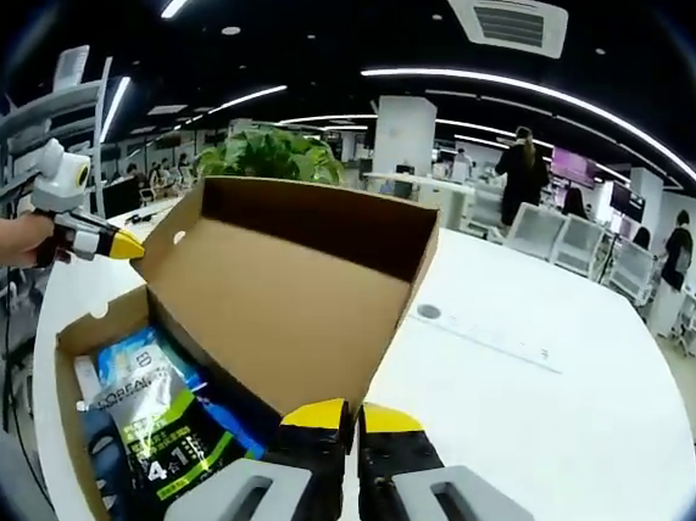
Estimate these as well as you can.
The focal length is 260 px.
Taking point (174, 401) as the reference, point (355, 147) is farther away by 5.55 m.
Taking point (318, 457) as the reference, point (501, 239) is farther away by 1.63 m.
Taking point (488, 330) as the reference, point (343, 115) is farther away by 5.02 m.
